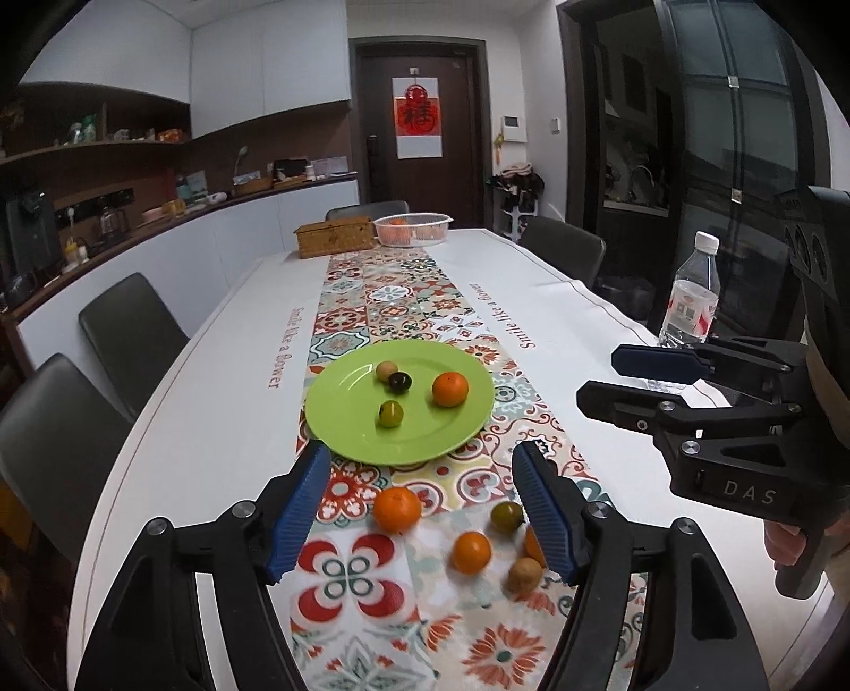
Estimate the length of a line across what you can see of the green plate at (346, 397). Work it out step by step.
Real span ≈ 21.4 cm
Edge pixels: (305, 402), (493, 402)
Span in the image = 493 − 305 = 188 px
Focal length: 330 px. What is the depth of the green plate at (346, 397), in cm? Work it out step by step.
Depth = focal length × real span ÷ span in the image = 330 × 21.4 ÷ 188 = 37.6 cm
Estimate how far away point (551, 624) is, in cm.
16.6
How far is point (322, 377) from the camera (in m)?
0.404
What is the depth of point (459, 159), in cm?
213.8
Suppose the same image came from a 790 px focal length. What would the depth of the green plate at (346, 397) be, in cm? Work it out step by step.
Depth = focal length × real span ÷ span in the image = 790 × 21.4 ÷ 188 = 89.9 cm
